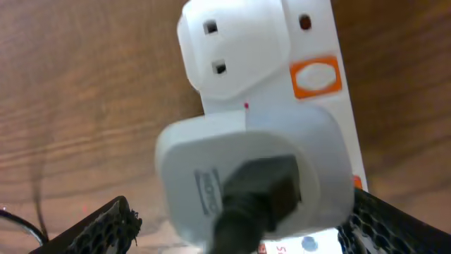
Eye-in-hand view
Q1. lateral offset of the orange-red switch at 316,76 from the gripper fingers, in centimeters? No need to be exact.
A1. right: 4 centimeters

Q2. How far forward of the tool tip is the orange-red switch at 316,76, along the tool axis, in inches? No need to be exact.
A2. about 1 inch

